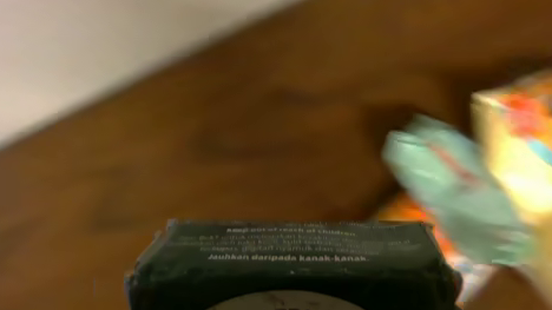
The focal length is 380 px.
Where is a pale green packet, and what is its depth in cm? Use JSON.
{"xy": [432, 158], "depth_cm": 25.2}
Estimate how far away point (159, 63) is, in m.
0.315
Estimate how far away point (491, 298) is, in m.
0.278
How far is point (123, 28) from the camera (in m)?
0.262
